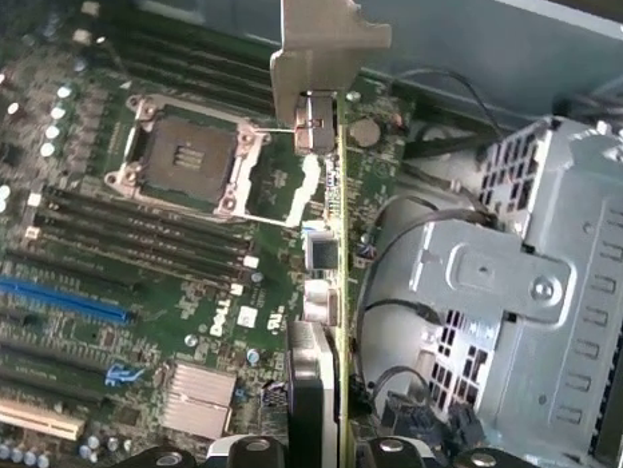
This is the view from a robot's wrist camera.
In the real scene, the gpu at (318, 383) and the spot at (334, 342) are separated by 17 millimeters, point to point.
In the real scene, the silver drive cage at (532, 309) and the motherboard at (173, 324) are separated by 228 millimeters, point to point.
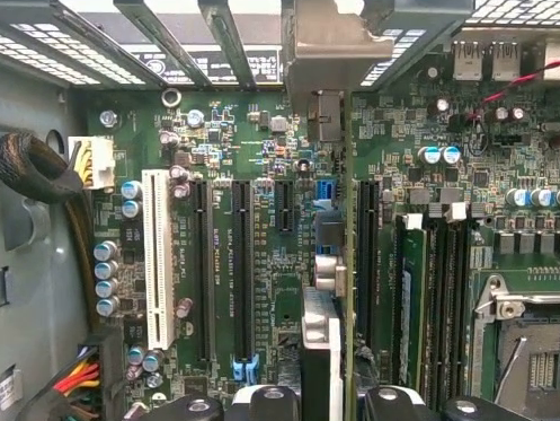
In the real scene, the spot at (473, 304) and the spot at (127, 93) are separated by 203 millimeters, point to point.
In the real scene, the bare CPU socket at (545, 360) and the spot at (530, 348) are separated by 12 millimeters, point to point.
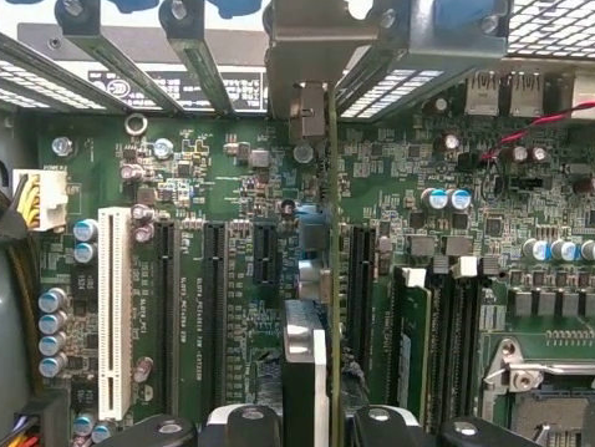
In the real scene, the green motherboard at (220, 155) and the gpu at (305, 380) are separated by 111 millimeters, point to point.
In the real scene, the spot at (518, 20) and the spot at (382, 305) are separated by 121 millimeters, point to point.
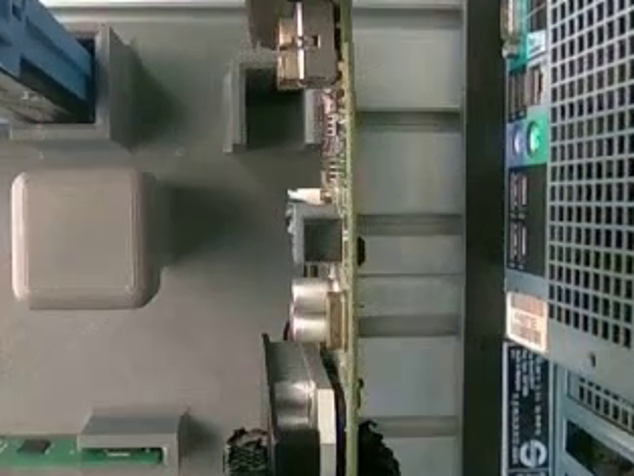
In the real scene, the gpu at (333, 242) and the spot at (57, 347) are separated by 187 millimeters, point to point.
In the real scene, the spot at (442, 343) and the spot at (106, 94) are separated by 158 millimeters, point to point.
